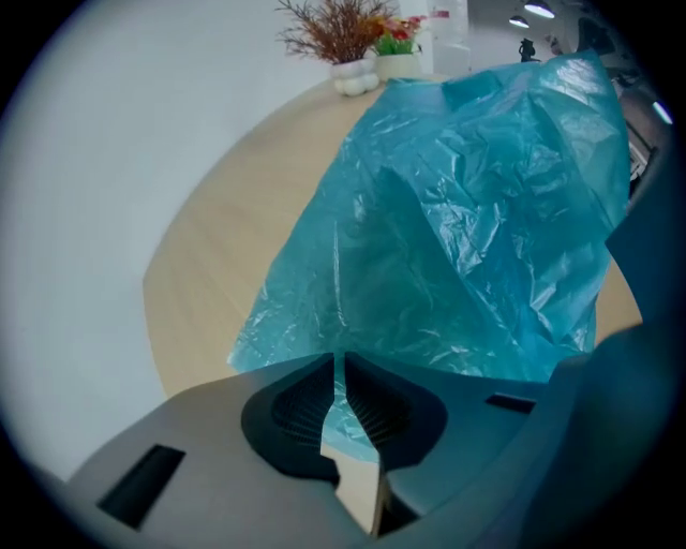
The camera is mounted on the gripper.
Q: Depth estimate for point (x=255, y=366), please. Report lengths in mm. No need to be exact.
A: approx. 126 millimeters
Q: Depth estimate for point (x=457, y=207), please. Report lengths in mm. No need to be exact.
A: approx. 118 millimeters
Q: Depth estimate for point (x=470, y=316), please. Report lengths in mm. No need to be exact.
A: approx. 83 millimeters
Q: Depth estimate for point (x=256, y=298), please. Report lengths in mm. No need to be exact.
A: approx. 138 millimeters
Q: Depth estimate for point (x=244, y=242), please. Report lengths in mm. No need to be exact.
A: approx. 170 millimeters
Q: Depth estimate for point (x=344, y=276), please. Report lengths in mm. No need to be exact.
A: approx. 124 millimeters
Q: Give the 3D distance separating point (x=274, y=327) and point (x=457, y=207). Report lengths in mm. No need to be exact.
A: approx. 187 millimeters
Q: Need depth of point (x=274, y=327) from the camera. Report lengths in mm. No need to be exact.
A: approx. 126 millimeters
